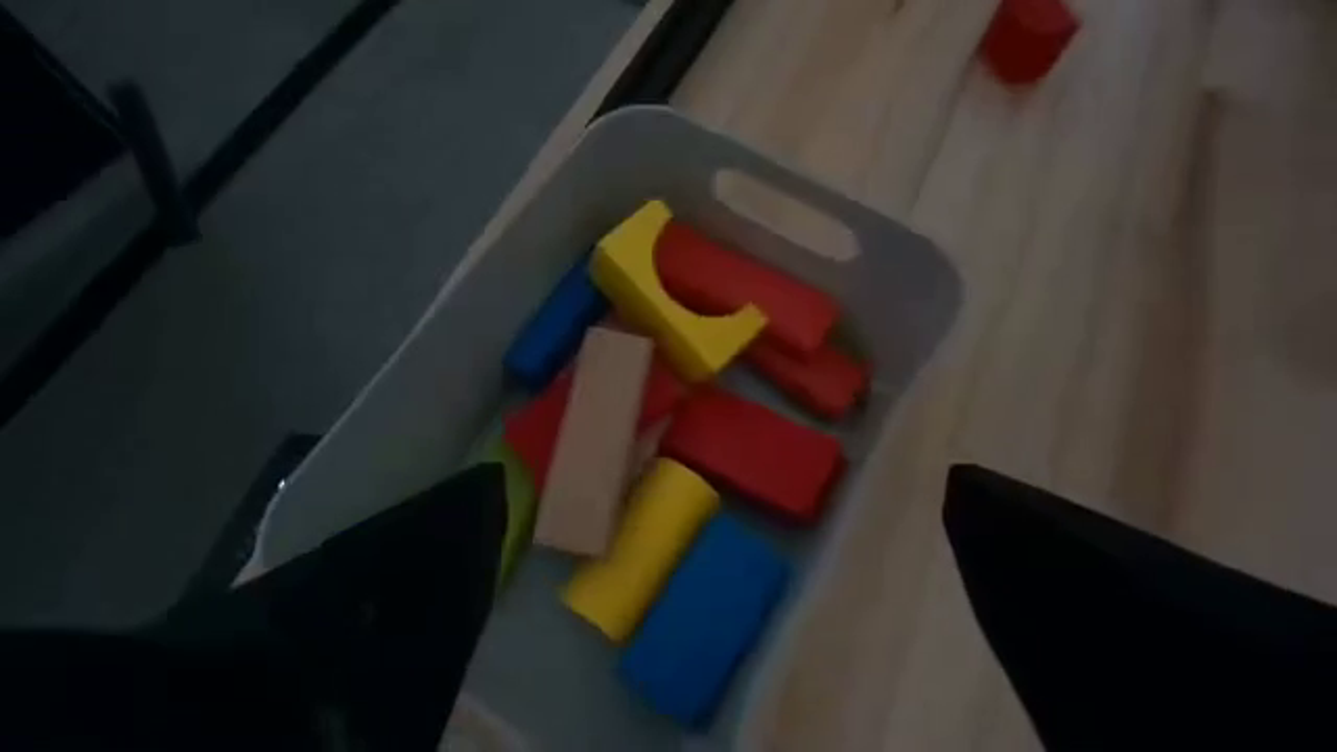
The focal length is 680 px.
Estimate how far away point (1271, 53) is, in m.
0.369
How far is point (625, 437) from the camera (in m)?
0.225
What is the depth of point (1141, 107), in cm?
35.1
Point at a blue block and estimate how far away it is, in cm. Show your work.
Location: (702, 625)
Endpoints: (653, 707), (759, 537)
Apparent span = √((759 − 653)² + (707 − 537)²) = 200 px
Physical span ≈ 6.2 cm
Depth = focal length × physical span / apparent span = 680 × 6.2 / 200 = 21.1 cm
